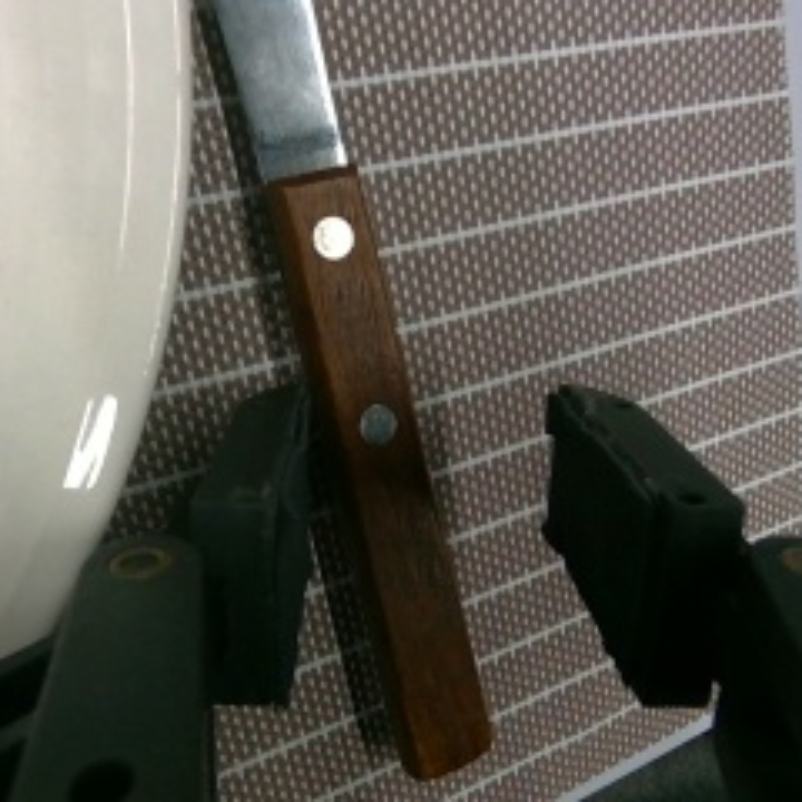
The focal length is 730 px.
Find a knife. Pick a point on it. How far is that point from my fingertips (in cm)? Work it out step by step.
Where the fingertips would meet: pixel (427, 442), depth ≈ 11.2 cm
Knife: pixel (389, 519), depth ≈ 11.0 cm
Forward = object depth - fingertip depth = 11.0 - 11.2 = -0.2 cm
Right of the fingertips ≈ -0.6 cm
Down from the fingertips ≈ 1.2 cm
Straight-line distance = sqrt(forward^2 + right^2 + down^2) = sqrt((-0.2)^2 + (-0.6)^2 + 1.2^2) = 1.4 cm
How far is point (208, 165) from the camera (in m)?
0.103
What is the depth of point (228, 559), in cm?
6.8
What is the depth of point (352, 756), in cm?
12.8
